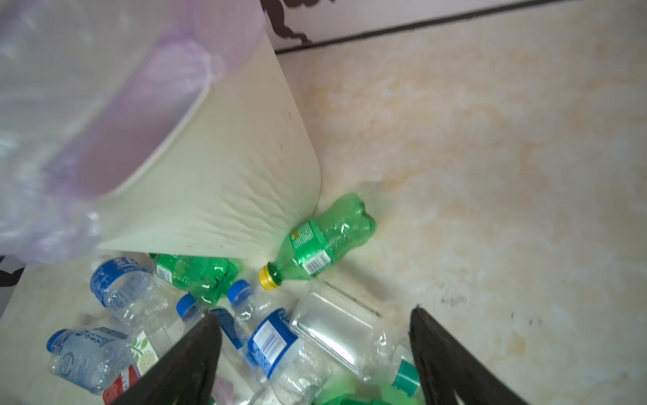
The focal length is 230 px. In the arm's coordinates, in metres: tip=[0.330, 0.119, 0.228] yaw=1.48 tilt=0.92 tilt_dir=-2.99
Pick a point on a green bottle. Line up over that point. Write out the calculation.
Green bottle: at (205, 276)
Spot straight below the gripper: (359, 308)
Error right in the picture: about -0.202 m
Error up in the picture: about 0.036 m
Picture right, in the arm's axes = (cos(yaw), sin(yaw)) = (cos(1.48), sin(1.48)) = (0.091, 0.996)
Picture up, in the arm's axes = (-sin(yaw), cos(yaw)) = (-0.996, 0.091)
Move = error right * picture right + error up * picture up = -0.202 * (0.091, 0.996) + 0.036 * (-0.996, 0.091) = (-0.054, -0.198) m
Target = tip + move = (0.330, 0.119) + (-0.054, -0.198) = (0.276, -0.079) m
Distance to move = sqrt((-0.054)^2 + (-0.198)^2) = 0.205 m
Lined up already (within 0.02 m)? 0.205 >= 0.02, so no
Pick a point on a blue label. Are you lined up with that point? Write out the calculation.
Blue label: at (115, 267)
Spot straight below the gripper: (359, 308)
Error right in the picture: about -0.372 m
Error up in the picture: about 0.051 m
Picture right, in the arm's axes = (cos(yaw), sin(yaw)) = (cos(1.48), sin(1.48)) = (0.091, 0.996)
Picture up, in the arm's axes = (-sin(yaw), cos(yaw)) = (-0.996, 0.091)
Move = error right * picture right + error up * picture up = -0.372 * (0.091, 0.996) + 0.051 * (-0.996, 0.091) = (-0.085, -0.366) m
Target = tip + move = (0.330, 0.119) + (-0.085, -0.366) = (0.245, -0.247) m
Distance to move = sqrt((-0.085)^2 + (-0.366)^2) = 0.376 m
Lined up (within 0.02 m)? 0.376 >= 0.02, so no
